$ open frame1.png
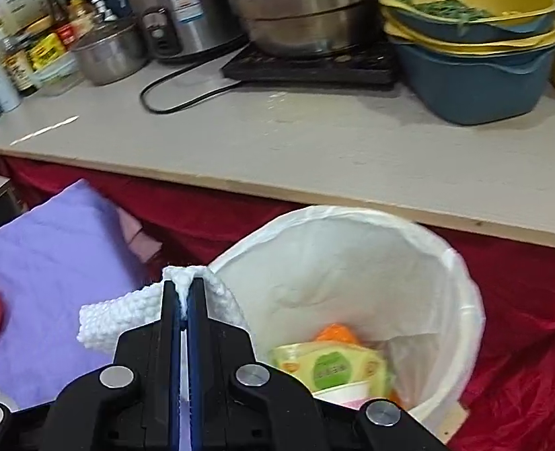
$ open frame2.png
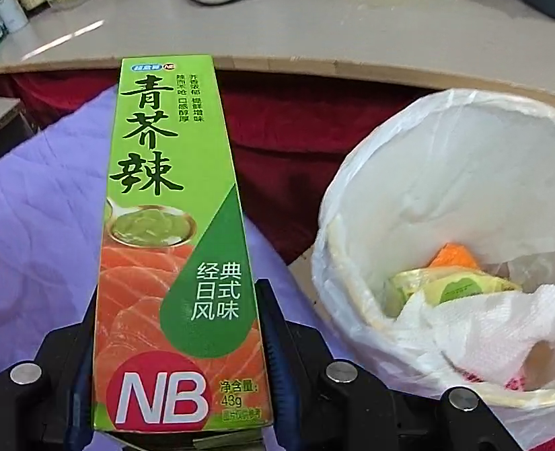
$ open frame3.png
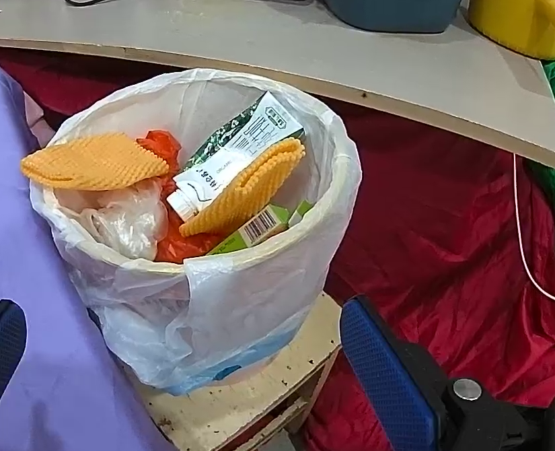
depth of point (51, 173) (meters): 0.270
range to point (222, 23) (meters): 0.472
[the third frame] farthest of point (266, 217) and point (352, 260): point (352, 260)
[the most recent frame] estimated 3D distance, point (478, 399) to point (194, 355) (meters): 0.245
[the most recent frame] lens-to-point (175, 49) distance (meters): 0.418
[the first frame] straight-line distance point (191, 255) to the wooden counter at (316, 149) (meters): 0.369
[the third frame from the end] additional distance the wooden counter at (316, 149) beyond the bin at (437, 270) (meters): 0.130
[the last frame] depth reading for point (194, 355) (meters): 0.291
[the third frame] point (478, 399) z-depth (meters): 0.076
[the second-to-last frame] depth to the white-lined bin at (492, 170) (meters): 0.345
